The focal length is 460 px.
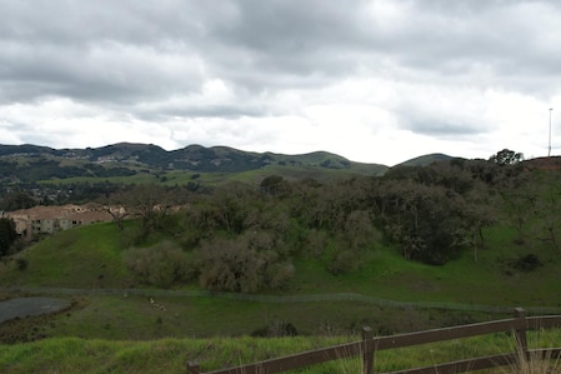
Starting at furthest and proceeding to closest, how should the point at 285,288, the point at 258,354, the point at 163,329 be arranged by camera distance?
the point at 285,288 > the point at 163,329 > the point at 258,354

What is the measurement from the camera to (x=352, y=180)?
52.0 m

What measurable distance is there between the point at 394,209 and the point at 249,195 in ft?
49.9

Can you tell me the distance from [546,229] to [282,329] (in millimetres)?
30791

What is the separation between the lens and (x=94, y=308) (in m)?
34.0

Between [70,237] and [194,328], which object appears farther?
[70,237]

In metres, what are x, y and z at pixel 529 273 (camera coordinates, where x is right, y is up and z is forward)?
(20.45, -7.15, 39.30)

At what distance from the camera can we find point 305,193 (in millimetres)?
49825

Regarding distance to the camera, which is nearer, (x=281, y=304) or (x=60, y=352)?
(x=60, y=352)

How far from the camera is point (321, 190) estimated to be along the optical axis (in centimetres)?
4892

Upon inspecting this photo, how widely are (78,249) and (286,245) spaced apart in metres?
23.9

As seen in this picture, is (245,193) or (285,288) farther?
(245,193)

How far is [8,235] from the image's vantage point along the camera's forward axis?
56.2m

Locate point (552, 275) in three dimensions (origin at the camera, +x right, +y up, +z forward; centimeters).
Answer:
(2187, -718, 3850)

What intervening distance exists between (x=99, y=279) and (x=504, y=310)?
34347 mm

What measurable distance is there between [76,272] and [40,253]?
7.66m

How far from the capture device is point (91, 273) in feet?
145

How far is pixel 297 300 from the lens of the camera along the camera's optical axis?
35209mm

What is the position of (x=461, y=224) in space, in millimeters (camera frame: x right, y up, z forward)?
(16796, -3525, 43919)

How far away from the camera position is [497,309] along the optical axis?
107 ft

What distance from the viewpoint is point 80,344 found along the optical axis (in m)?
10.1

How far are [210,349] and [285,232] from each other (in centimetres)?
3399

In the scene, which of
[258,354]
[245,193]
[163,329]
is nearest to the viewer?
[258,354]
